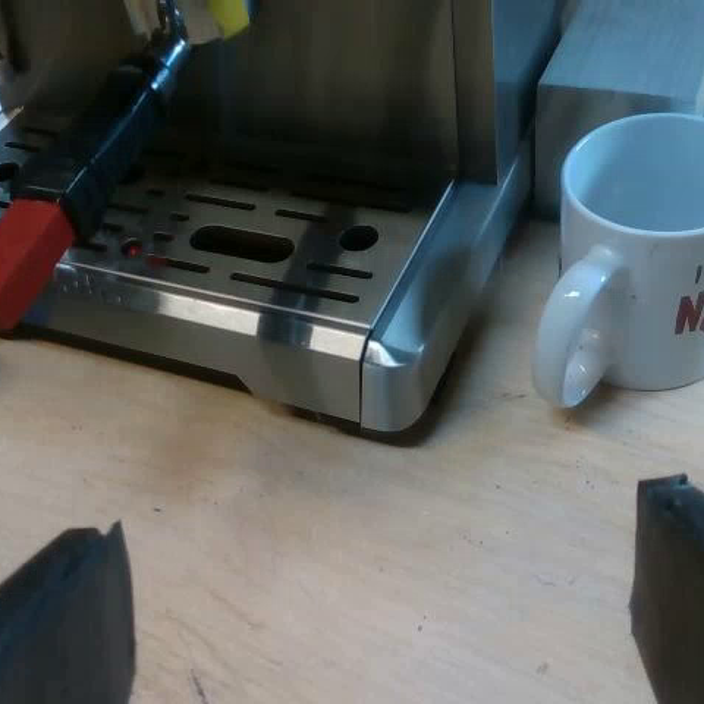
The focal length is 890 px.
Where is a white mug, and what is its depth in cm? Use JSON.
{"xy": [659, 250], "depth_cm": 35.1}
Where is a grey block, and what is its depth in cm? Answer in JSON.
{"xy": [635, 59], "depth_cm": 45.3}
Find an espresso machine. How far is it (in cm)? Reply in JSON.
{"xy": [313, 316], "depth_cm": 39.8}
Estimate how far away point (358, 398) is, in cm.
39.5
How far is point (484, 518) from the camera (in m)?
0.385
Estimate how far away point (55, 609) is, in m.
0.093
